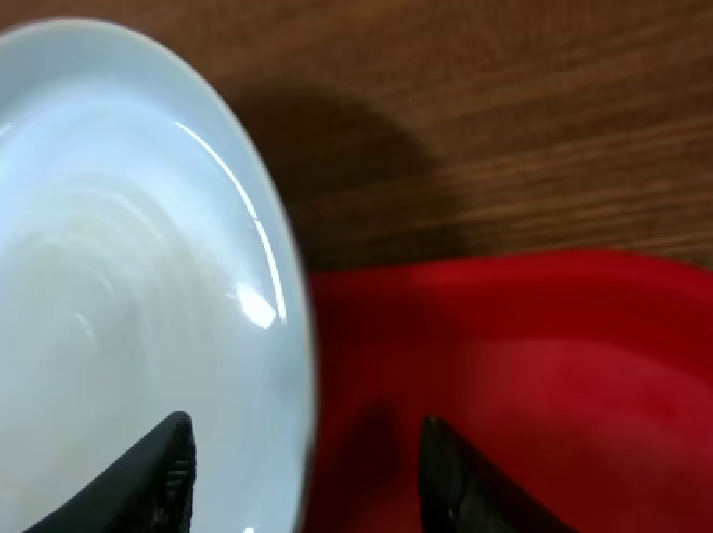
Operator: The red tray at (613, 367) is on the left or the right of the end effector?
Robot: Right.
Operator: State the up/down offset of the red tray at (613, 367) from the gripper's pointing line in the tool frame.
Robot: Up: 0.9 cm.
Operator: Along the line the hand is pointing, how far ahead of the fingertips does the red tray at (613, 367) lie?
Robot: 0.9 cm.
